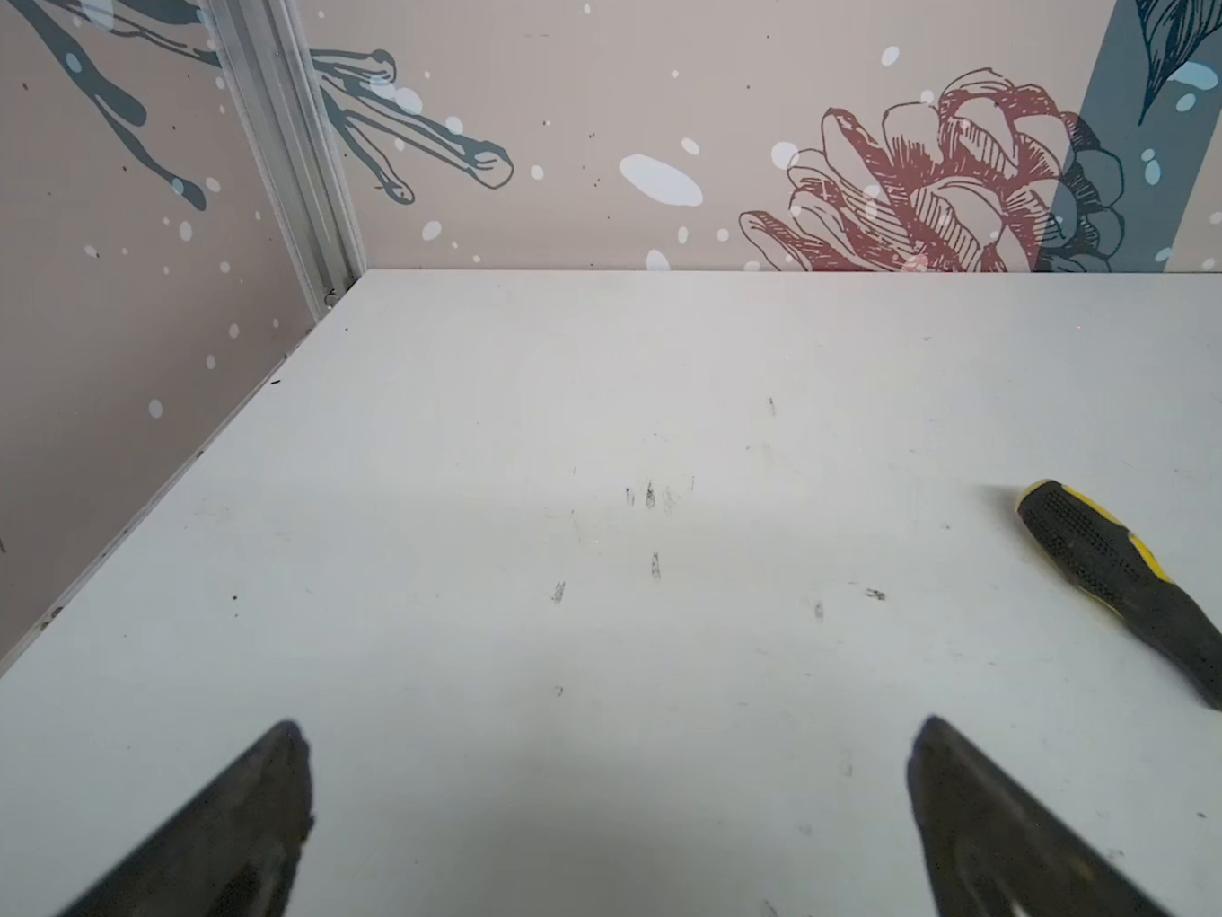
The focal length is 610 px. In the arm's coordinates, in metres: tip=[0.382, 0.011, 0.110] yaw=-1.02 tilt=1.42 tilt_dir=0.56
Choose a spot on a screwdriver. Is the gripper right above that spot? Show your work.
Screwdriver: at (1083, 537)
Going straight down, the gripper lands: below the picture
Offset right in the picture ≈ 0.172 m
Offset up in the picture ≈ 0.103 m
Picture right, in the arm's axes = (cos(yaw), sin(yaw)) = (cos(-1.02), sin(-1.02)) = (0.523, -0.852)
Picture up, in the arm's axes = (-sin(yaw), cos(yaw)) = (0.852, 0.523)
Move = offset right × picture right + offset up × picture up = 0.172 × (0.523, -0.852) + 0.103 × (0.852, 0.523) = (0.178, -0.093) m
Goal = tip + move = (0.382, 0.011) + (0.178, -0.093) = (0.560, -0.082) m
Length of the move = √(0.178² + (-0.093)²) = 0.201 m
Lined up (within 0.02 m)? 0.201 ≥ 0.02, so no
